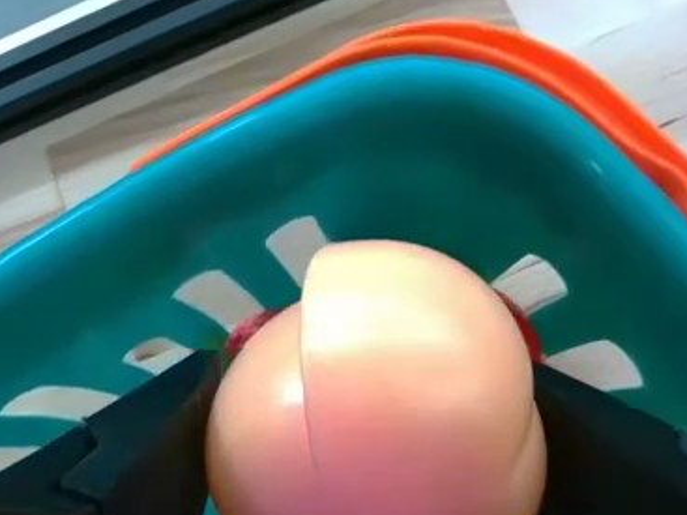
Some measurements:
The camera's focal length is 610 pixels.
Operator: How far into the scene is the peach-pink round fruit located at 373,405, counting from the camera?
Robot: From the viewpoint of this photo, the peach-pink round fruit located at 373,405 is 76 mm away.
Operator: From the camera's viewpoint, is the spot at 629,87 closer in than the spot at 326,424? Reply YES or NO.
Robot: NO.
Operator: closer to camera: the spot at 577,429 or the spot at 311,120?
Robot: Of the spot at 311,120 and the spot at 577,429, the one nearer the lens is the spot at 577,429.
Operator: Let me know the depth of the spot at 130,105.
Robot: The distance from the camera to the spot at 130,105 is 226 mm.
Operator: I'd like the distance from the camera to the spot at 169,510.
Robot: The photo places the spot at 169,510 at a depth of 76 mm.
Operator: Estimate depth: the spot at 332,231.
Robot: The distance from the camera to the spot at 332,231 comes out to 134 mm.
Operator: What is the true 3D distance from the peach-pink round fruit located at 373,405 to the spot at 311,120?
Robot: Between the peach-pink round fruit located at 373,405 and the spot at 311,120, the distance is 62 mm.
